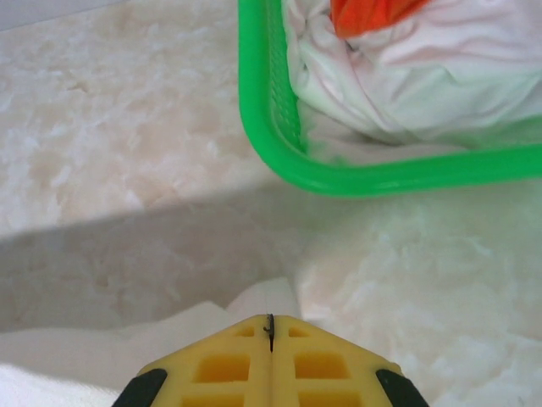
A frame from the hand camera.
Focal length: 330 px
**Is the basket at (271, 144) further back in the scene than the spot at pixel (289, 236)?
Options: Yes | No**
No

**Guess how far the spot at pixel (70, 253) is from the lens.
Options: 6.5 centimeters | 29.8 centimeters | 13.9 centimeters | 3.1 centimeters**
29.8 centimeters

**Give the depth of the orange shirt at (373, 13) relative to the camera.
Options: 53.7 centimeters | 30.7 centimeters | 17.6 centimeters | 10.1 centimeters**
17.6 centimeters

